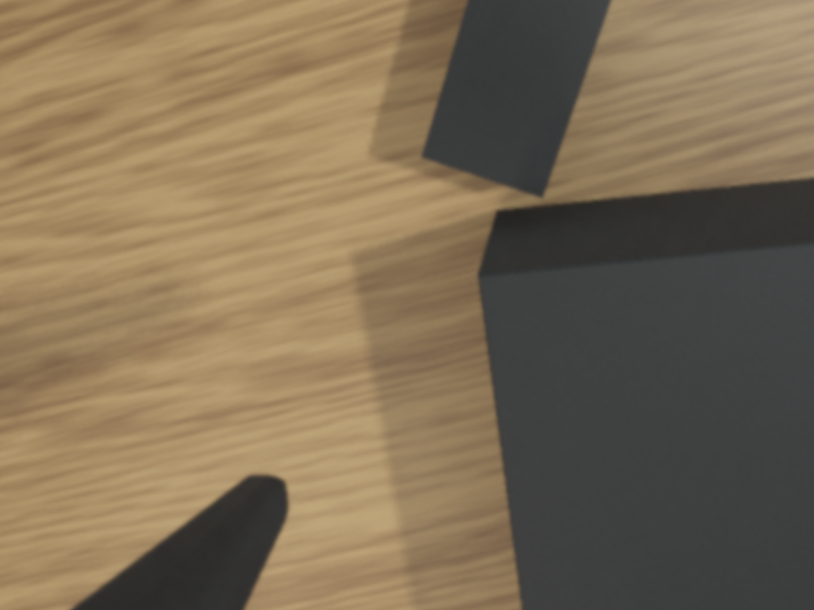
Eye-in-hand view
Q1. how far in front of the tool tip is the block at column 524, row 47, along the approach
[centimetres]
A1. 21.0

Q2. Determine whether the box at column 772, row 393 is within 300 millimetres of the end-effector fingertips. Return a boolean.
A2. true

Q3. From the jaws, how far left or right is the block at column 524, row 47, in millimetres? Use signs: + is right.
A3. -11

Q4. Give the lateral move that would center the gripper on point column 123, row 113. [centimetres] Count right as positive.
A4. -17.2

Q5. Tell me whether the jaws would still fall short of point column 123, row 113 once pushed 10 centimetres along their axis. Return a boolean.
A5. true

